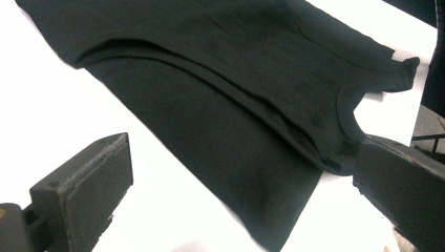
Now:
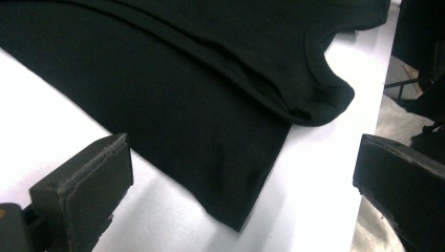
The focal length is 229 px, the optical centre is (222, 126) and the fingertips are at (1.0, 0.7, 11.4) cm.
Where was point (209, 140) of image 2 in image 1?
[256, 177]
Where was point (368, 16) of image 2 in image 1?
[395, 81]
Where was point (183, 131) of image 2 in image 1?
[235, 168]
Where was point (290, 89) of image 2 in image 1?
[323, 142]
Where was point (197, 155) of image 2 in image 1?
[246, 189]
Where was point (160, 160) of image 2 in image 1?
[217, 189]
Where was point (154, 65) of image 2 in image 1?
[215, 112]
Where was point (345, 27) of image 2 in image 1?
[374, 89]
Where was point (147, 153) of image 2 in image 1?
[208, 183]
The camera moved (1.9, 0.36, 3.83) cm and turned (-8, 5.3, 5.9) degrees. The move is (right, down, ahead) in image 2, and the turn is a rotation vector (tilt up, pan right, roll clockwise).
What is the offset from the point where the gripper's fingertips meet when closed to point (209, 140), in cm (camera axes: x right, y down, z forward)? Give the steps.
Same point in image 1: (256, 177)
Lens distortion: small
Corrected for the turn = (256, 177) rotated by (8, -5.3, -5.9) degrees = (237, 141)
Parallax in x = 237 - 209 = 28 px
Pixels from centre = 237 - 222 = 15 px
Depth = (focal length * move right - pixels from centre * move ahead) / parallax = (229 * 1.9 - 15 * 3.83) / 28 = (435.1 - 57.45) / 28 = 377.65 / 28 = 13.5 cm
Right of the camera = (x - centre x) * depth / focal length = (209 - 222) * 13.5 / 229 = -0.8 cm
Down from the camera = (y - centre y) * depth / focal length = (140 - 126) * 13.5 / 229 = 0.8 cm
Offset = (right, down, depth) - fingertips = (-0.8, 0.8, 13.5) - (1.0, 0.7, 11.4) = (-1.8, 0.1, 2.1) cm
Between the fingers? no
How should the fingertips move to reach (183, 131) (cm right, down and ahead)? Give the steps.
Same point in image 1: (235, 168)
Lens distortion: small
Corrected for the turn = (235, 168) rotated by (8, -5.3, -5.9) degrees = (216, 135)
Parallax in x = 216 - 183 = 33 px
Pixels from centre = 216 - 222 = -6 px
Depth = (focal length * move right - pixels from centre * move ahead) / parallax = (229 * 1.9 - (-6) * 3.83) / 33 = (435.1 - (-22.98)) / 33 = 458.08 / 33 = 13.9 cm
Right of the camera = (x - centre x) * depth / focal length = (183 - 222) * 13.9 / 229 = -2.4 cm
Down from the camera = (y - centre y) * depth / focal length = (131 - 126) * 13.9 / 229 = 0.3 cm
Offset = (right, down, depth) - fingertips = (-2.4, 0.3, 13.9) - (1.0, 0.7, 11.4) = (-3.4, -0.4, 2.5) cm
Between the fingers? no
